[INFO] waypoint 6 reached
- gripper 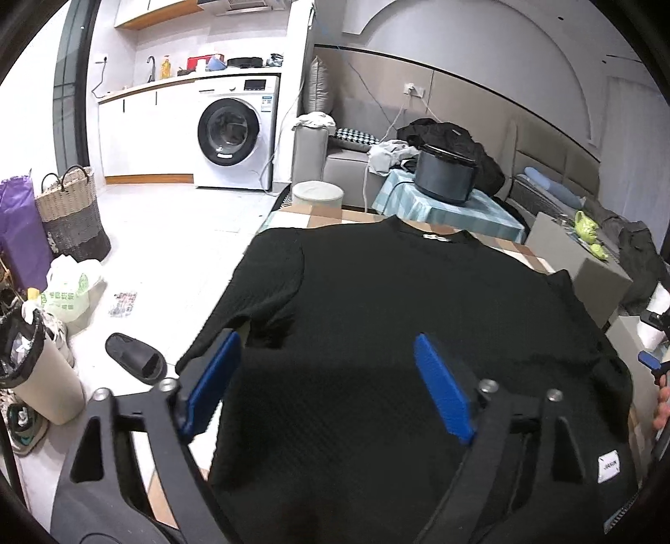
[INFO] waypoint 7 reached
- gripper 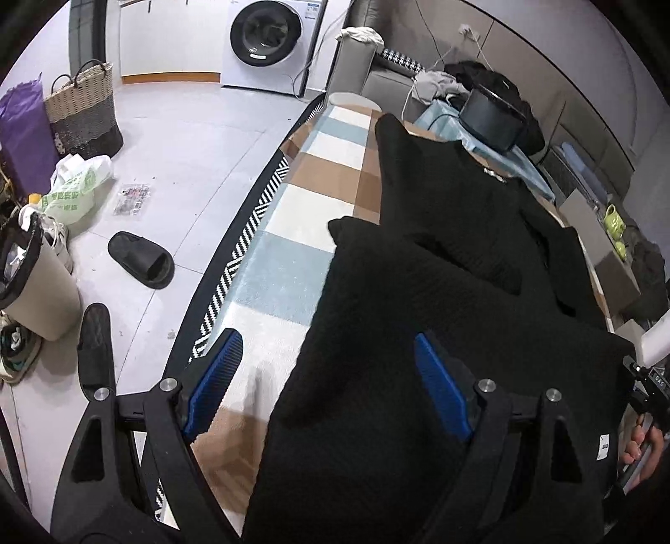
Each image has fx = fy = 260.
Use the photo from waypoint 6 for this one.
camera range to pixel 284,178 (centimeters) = 214
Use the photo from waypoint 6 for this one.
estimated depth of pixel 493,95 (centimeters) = 202
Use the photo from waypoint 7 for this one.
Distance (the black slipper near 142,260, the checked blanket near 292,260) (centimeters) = 71
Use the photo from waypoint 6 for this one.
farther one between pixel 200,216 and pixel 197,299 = pixel 200,216
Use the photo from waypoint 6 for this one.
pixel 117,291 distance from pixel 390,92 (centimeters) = 291
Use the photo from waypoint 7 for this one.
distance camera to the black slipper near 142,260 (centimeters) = 66
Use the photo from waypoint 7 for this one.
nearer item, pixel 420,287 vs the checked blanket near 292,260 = pixel 420,287
